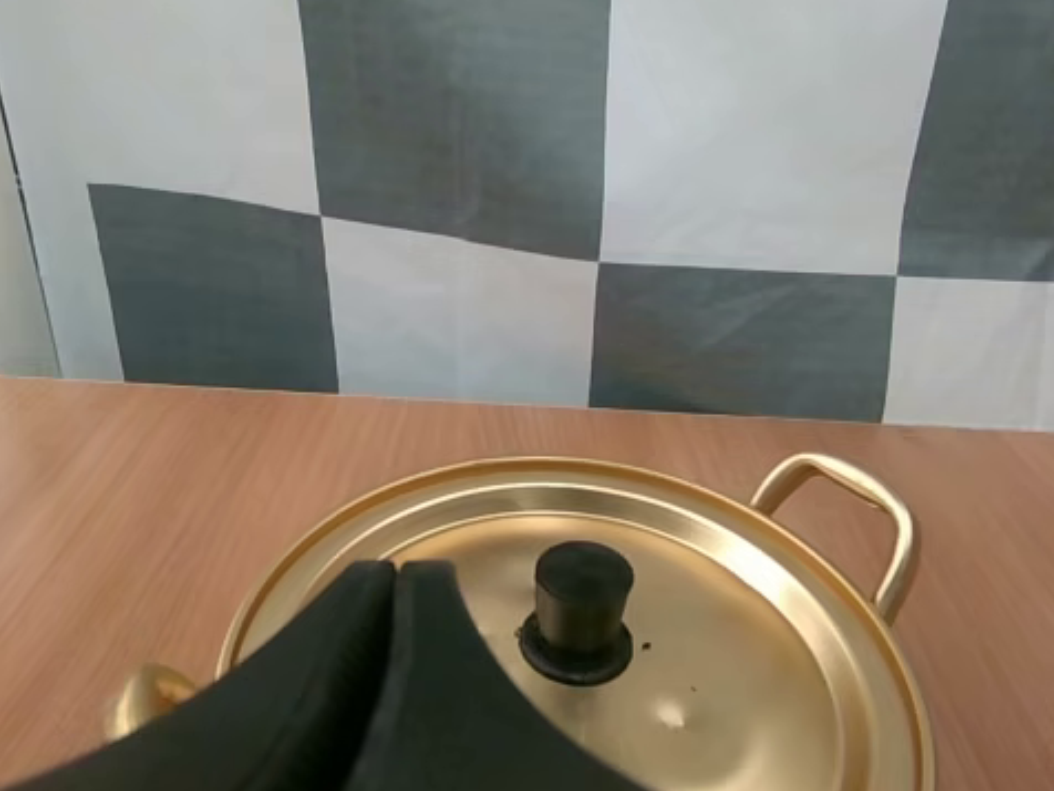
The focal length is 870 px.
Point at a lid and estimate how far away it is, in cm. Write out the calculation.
Position in the image: (747, 687)
Edges: (370, 494), (931, 747)
Size in pixels = sqrt((931 - 370)**2 + (747 - 494)**2) = 615 px
Physical size ~ 16.7 cm
Distance = focal length * physical size / size in pixels = 870 * 16.7 / 615 = 23.6 cm
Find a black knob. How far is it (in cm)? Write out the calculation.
Position in the image: (574, 639)
Edges: (576, 541), (576, 683)
Size in pixels = 683 - 541 = 142 px
Physical size ~ 3.6 cm
Distance = focal length * physical size / size in pixels = 870 * 3.6 / 142 = 22.1 cm
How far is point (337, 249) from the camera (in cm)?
47.7
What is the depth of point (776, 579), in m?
0.246
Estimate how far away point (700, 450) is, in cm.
43.4
